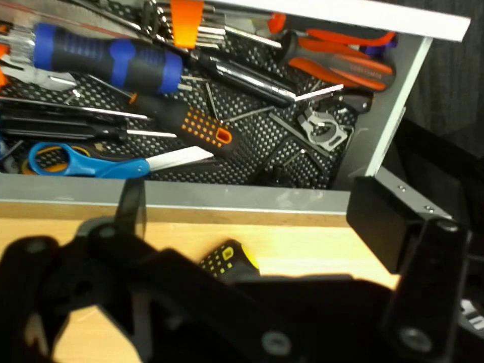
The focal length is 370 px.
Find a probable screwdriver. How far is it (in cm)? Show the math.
Position in the image: (128, 62)
Opposite edges: (49, 70), (59, 27)
Span in the image = sqrt((59 - 49)^2 + (70 - 27)^2) = 44 px
Physical span ≈ 3.4 cm
Distance = focal length * physical span / span in the image = 370 * 3.4 / 44 = 28.6 cm
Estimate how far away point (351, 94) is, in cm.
35.4
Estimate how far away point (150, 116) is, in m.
0.330
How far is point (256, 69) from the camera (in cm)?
32.5
